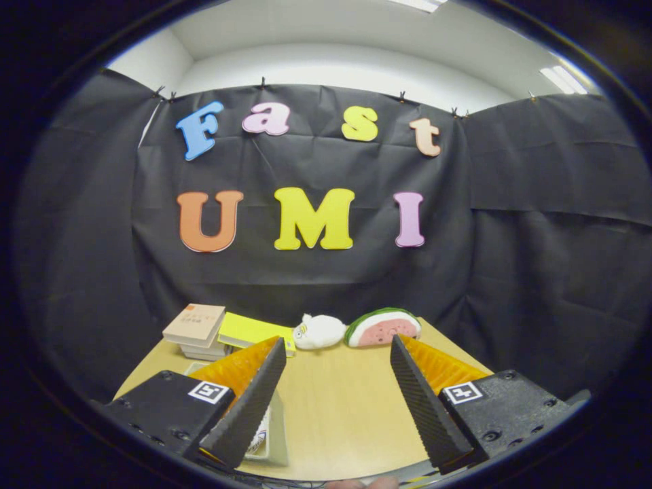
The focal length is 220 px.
<question>Does the light wooden table near column 341, row 407 lie farther from the camera than the small white plush toy near column 319, row 331? Write 1 for yes and 0 for no.</question>
<answer>0</answer>
<question>Let me know the depth of the watermelon-slice plush near column 382, row 327. Use a full sentence.</question>
<answer>The distance between the camera and the watermelon-slice plush near column 382, row 327 comes out to 27.1 inches.</answer>
<question>Can you tell how far the spot at pixel column 441, row 154 is from the camera? Use a full sentence.</question>
<answer>From where the picture was taken, the spot at pixel column 441, row 154 is about 38.9 inches away.</answer>
